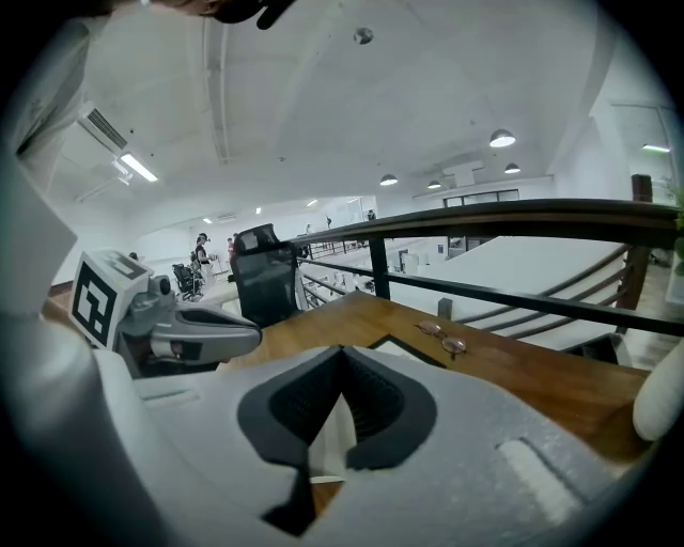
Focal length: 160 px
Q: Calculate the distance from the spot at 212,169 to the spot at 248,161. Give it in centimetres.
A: Approx. 86.7 cm
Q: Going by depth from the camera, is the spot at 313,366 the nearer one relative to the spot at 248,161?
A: Yes
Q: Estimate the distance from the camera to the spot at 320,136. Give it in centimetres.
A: Approx. 305.1 cm
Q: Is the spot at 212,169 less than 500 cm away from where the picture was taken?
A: Yes
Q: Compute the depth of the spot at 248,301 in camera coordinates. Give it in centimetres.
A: Approx. 100.3 cm
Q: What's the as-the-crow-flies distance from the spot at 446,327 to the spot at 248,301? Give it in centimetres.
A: Approx. 112.1 cm
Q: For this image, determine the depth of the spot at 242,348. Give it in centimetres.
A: Approx. 13.5 cm
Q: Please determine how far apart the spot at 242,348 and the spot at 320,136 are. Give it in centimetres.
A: Approx. 426.3 cm
